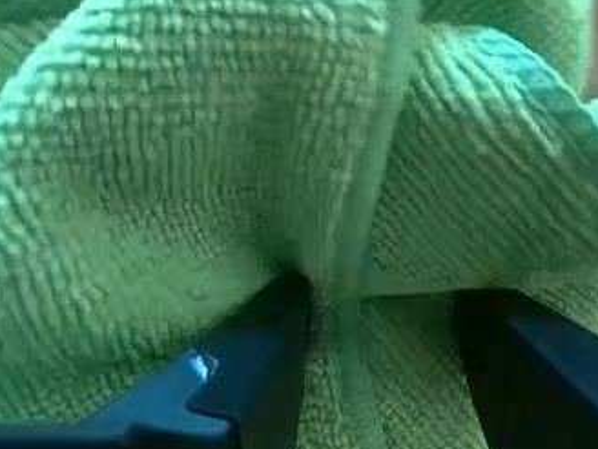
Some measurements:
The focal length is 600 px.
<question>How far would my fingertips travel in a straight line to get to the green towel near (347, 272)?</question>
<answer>Around 2.0 cm, I'd say.</answer>
